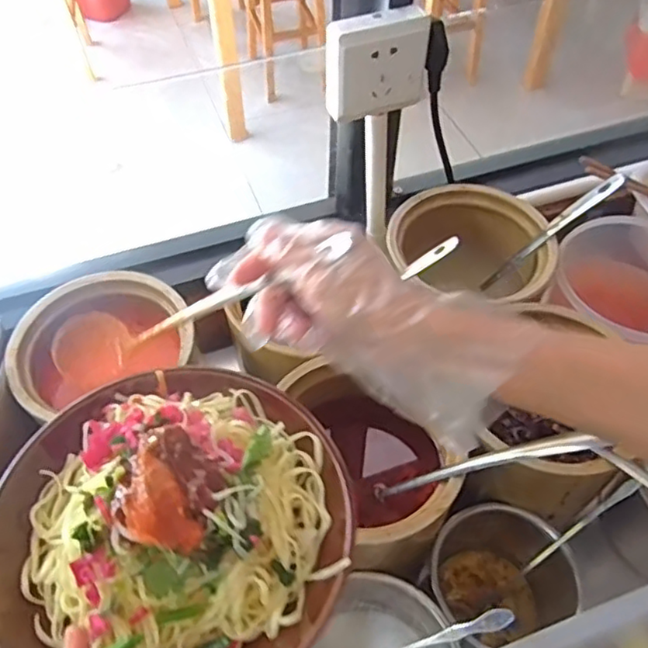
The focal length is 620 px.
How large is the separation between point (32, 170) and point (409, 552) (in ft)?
7.065

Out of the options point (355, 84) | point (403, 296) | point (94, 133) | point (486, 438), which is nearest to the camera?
point (403, 296)

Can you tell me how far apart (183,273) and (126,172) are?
6.348 feet

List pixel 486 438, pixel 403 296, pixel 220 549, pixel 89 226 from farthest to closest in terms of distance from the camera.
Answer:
pixel 89 226 > pixel 486 438 > pixel 403 296 > pixel 220 549

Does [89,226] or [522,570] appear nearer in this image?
[522,570]

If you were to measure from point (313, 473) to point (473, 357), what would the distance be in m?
0.110

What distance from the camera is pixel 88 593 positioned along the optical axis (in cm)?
29.6

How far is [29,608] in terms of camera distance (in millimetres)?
302

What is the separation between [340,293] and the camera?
0.363 metres

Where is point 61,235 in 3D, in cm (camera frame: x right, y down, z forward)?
(-88.3, -29.8, 205.1)

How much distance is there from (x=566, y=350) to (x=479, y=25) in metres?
2.543

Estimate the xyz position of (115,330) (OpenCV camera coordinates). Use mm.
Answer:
(-178, 6, 522)

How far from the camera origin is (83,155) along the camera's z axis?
235.2 cm

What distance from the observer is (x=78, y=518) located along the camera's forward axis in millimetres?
309

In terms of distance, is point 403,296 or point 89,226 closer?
point 403,296

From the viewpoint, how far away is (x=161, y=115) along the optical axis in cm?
255.8

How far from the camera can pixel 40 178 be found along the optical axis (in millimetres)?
2205

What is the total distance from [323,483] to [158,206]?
209.4 cm

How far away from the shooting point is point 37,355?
1.760 feet

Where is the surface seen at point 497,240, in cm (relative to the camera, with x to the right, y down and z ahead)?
(19.1, -9.2, 69.0)

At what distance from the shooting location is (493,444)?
1.591 feet

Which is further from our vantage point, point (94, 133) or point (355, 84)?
point (94, 133)

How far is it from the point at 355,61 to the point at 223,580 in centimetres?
41.9
